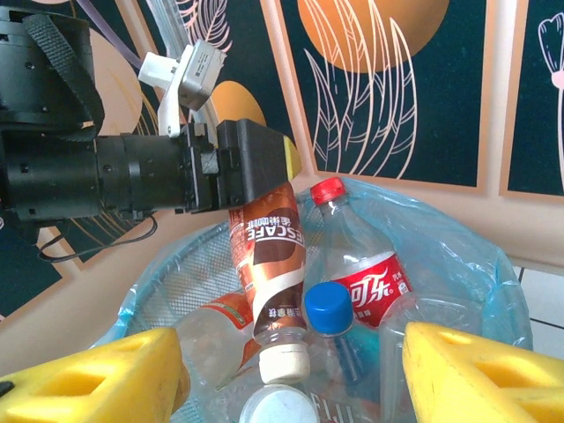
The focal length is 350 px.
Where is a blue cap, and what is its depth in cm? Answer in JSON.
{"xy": [329, 308], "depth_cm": 21.5}
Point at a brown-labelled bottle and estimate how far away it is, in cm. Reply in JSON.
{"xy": [273, 255], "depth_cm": 24.4}
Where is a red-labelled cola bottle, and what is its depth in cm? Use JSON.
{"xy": [369, 274], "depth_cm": 27.5}
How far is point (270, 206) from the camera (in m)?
0.257
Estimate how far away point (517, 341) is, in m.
0.172
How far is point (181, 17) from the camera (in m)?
0.724
